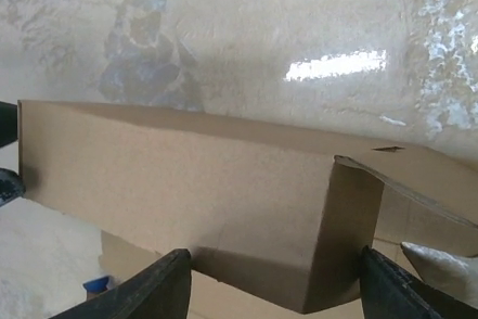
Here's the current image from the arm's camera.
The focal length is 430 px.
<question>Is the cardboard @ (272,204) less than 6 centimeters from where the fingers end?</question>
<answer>Yep</answer>
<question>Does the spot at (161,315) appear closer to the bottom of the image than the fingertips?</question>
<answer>Yep</answer>
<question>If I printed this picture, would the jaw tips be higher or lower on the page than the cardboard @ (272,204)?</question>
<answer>Lower</answer>
